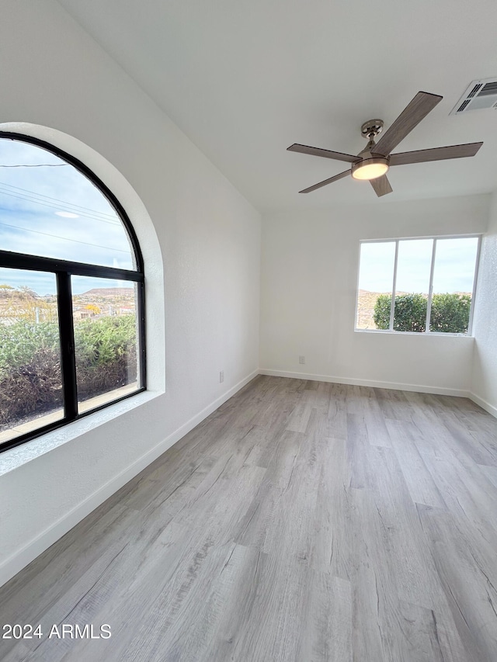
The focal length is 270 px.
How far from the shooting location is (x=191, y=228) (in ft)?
8.50

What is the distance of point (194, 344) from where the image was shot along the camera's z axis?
9.05 feet

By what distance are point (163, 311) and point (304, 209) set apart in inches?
124

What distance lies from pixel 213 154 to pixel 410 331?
3.59 m

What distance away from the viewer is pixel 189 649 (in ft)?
3.38

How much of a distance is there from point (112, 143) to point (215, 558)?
2493mm

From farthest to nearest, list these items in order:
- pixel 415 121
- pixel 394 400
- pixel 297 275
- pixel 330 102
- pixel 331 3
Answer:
pixel 297 275, pixel 394 400, pixel 330 102, pixel 415 121, pixel 331 3

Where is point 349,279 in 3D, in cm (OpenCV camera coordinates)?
(158, -81, 423)

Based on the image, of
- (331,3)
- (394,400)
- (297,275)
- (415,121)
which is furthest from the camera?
(297,275)

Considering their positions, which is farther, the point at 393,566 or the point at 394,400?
the point at 394,400

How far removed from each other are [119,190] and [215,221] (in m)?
1.27

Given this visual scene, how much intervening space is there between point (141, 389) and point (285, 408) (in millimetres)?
1764

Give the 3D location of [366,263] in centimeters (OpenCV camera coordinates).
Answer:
(183, -104, 420)

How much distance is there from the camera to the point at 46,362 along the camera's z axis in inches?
62.2

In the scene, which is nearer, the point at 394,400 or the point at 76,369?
the point at 76,369

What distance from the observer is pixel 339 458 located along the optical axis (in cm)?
232

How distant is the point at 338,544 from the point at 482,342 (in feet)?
11.4

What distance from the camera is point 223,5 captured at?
1.35 m

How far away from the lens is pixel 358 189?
346 centimetres

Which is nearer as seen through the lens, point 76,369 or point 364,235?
point 76,369

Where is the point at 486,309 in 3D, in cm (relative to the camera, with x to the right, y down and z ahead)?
(308, -28, 352)

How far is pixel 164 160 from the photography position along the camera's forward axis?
218 centimetres

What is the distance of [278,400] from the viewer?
359 cm
